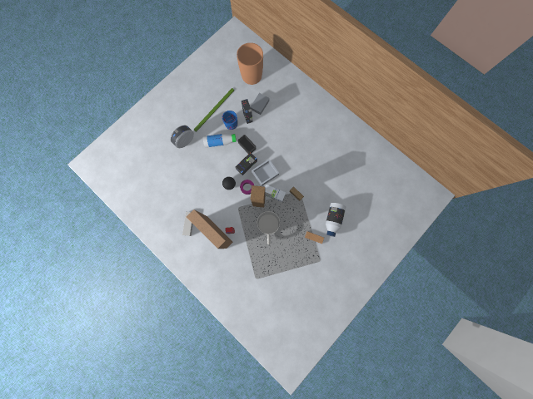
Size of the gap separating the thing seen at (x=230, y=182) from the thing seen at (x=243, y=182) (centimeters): 1.7
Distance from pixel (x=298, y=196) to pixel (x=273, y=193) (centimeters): 9.0
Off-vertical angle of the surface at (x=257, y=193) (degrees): 90
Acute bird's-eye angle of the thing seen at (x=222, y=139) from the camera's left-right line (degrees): 8
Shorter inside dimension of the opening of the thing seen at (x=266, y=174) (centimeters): 5.5
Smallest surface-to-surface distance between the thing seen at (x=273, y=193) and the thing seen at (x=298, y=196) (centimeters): 1.6
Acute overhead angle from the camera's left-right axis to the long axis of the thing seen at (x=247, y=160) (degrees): 46
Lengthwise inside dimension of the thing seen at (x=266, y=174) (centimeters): 6.9
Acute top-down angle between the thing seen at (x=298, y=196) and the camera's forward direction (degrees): 45
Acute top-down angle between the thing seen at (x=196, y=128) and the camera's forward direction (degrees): 40
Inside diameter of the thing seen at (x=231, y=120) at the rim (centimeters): 5.0
